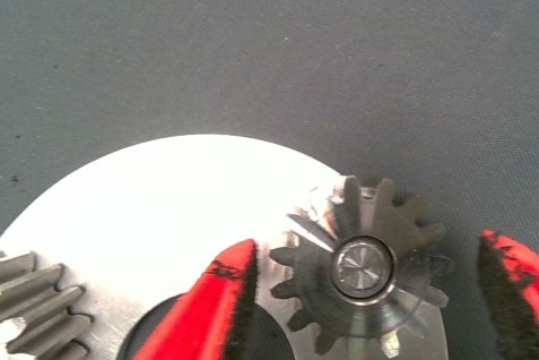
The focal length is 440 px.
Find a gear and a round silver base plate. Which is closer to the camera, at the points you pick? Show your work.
Gear: at (361, 258), depth ≈ 9.0 cm
Round silver base plate: at (139, 221), depth ≈ 12.0 cm
Compare the depths: 9.0 < 12.0
Answer: gear
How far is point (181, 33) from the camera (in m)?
0.13
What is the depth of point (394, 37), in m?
0.14
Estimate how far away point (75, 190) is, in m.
0.12
